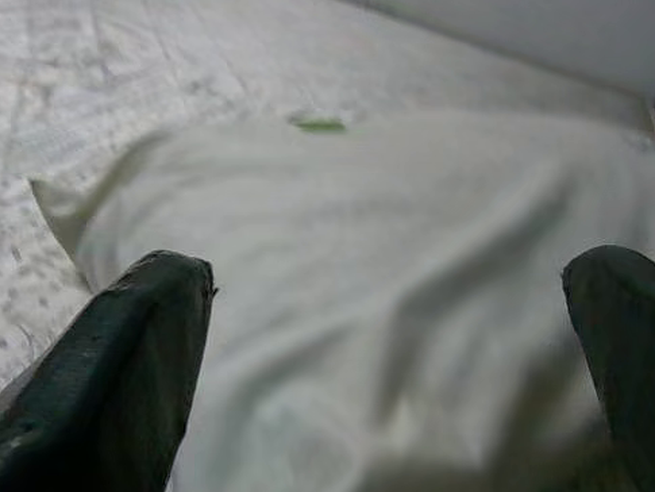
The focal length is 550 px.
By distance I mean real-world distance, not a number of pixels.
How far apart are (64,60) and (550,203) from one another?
70.2 cm

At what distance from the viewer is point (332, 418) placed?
19.1cm

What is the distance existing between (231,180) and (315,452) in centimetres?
18.4

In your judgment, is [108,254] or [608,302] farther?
[108,254]

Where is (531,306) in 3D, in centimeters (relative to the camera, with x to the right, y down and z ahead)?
(9.0, 2.7, 24.2)

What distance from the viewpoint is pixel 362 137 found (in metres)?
0.37

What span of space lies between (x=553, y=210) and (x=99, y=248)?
10.99 inches

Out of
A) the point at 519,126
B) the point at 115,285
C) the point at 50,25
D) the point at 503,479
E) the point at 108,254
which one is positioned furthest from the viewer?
the point at 50,25

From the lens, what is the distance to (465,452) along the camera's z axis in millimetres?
183

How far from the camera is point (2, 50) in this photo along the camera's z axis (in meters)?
0.75

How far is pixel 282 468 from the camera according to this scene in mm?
186

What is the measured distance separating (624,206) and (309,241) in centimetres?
19.8

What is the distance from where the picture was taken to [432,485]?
0.17 m

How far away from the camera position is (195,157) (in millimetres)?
357

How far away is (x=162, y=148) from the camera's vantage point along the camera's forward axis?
0.38 meters

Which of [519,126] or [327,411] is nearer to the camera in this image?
[327,411]

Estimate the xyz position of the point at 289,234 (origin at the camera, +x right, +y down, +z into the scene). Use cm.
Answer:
(-1.9, -0.6, 27.6)

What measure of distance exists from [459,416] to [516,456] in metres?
0.03

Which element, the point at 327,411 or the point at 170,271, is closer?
the point at 170,271

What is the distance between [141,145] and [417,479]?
0.992ft

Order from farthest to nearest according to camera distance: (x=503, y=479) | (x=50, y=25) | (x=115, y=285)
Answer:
(x=50, y=25) > (x=503, y=479) > (x=115, y=285)

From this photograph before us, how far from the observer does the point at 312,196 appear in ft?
0.99

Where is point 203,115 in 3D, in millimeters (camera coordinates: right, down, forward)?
(-157, -165, 708)
